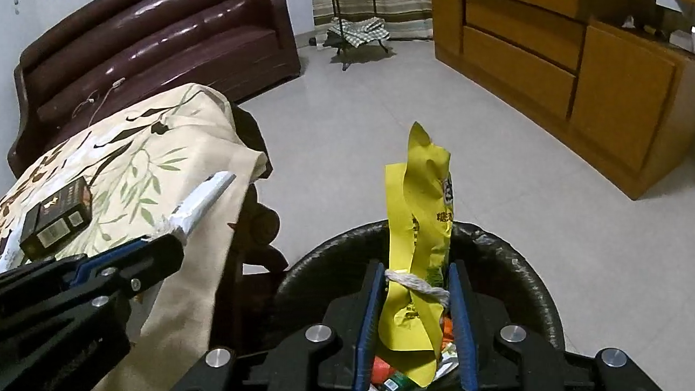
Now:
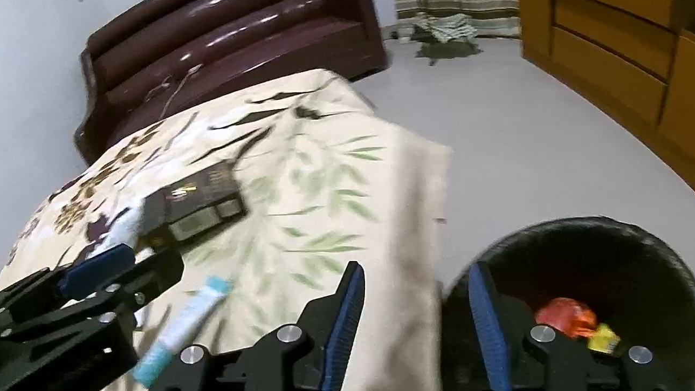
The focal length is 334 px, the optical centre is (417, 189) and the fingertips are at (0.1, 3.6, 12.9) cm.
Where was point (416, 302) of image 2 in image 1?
[187, 300]
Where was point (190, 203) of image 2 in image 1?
[51, 215]
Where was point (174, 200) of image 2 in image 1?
[43, 214]
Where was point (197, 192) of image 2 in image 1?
[57, 205]
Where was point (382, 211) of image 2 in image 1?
[160, 217]
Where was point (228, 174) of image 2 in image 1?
[81, 188]
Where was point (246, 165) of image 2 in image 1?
[100, 180]
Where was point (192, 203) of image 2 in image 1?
[52, 215]
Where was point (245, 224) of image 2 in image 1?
[85, 232]
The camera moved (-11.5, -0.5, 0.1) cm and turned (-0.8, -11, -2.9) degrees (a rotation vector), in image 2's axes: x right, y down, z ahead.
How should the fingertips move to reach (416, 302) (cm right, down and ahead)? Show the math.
Match in image 1: (187, 300)
Lens distortion: too large to triangulate
Estimated depth ~ 18.6 cm
Right of the camera ~ -0.1 cm
Down from the camera ~ 6.6 cm
From the fingertips = (right, down, depth) - fingertips = (-0.1, 6.6, 18.6) - (0.1, 3.6, 12.9) = (-0.2, 3.0, 5.7) cm
Between the fingers? no
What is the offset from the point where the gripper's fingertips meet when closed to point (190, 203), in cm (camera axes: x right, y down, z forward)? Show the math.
Match in image 1: (51, 215)
Lens distortion: too large to triangulate
Estimated depth ~ 20.6 cm
Right of the camera ~ -16.9 cm
Down from the camera ~ 1.1 cm
From the fingertips = (right, down, depth) - fingertips = (-16.9, 1.1, 20.6) - (0.1, 3.6, 12.9) = (-17.0, -2.5, 7.7) cm
Between the fingers? no
